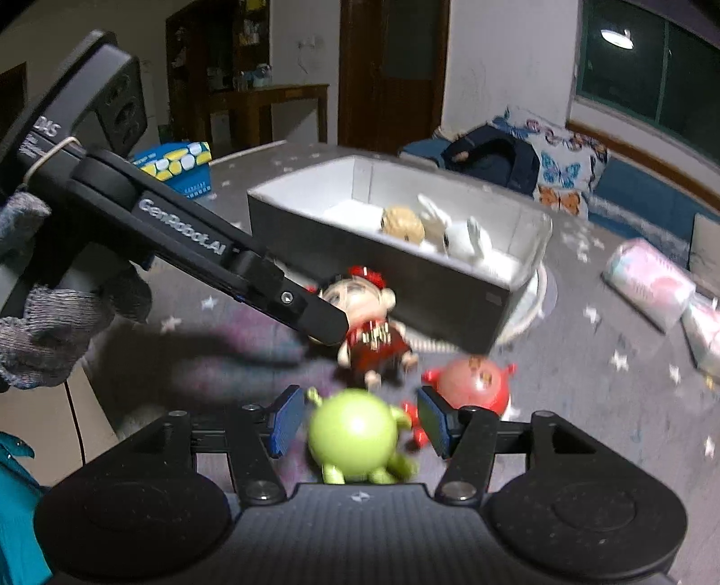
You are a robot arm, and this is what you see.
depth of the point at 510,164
46.7 inches
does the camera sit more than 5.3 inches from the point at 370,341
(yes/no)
yes
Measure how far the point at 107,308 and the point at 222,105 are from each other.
99.6 inches
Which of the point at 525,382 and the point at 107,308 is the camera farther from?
the point at 525,382
